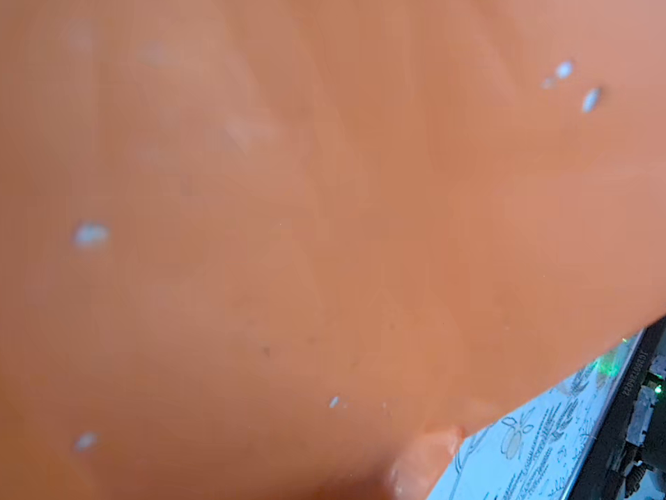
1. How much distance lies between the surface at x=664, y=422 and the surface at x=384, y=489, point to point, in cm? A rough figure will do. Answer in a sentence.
The surface at x=664, y=422 and the surface at x=384, y=489 are 24 cm apart.
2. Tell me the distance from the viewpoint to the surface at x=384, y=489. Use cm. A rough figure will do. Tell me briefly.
The camera depth at the surface at x=384, y=489 is 10 cm.
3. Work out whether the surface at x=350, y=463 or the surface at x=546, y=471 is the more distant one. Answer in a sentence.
Measured from the camera, the farther of the surface at x=350, y=463 and the surface at x=546, y=471 is the surface at x=546, y=471.
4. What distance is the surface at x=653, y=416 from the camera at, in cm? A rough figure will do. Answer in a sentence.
From where the picture was taken, the surface at x=653, y=416 is about 25 cm away.
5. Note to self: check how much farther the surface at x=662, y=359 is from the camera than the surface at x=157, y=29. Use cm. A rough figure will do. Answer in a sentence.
The surface at x=662, y=359 is farther from the camera than the surface at x=157, y=29 by 21 cm.
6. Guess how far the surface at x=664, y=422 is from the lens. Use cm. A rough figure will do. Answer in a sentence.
From where the picture was taken, the surface at x=664, y=422 is about 24 cm away.
